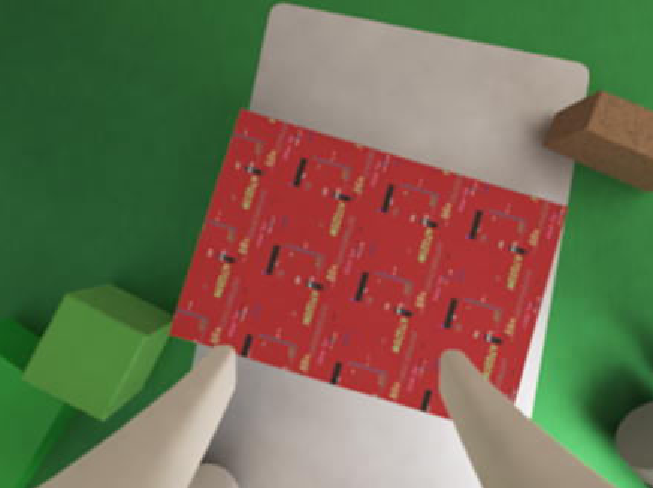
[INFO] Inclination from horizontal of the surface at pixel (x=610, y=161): 90 degrees
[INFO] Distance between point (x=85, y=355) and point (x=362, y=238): 16.4 centimetres
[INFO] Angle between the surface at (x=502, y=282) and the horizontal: 0 degrees
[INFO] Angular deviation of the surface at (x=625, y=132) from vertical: 90 degrees
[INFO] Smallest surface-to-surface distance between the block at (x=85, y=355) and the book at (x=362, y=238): 0.5 centimetres
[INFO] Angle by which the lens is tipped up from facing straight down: 2 degrees
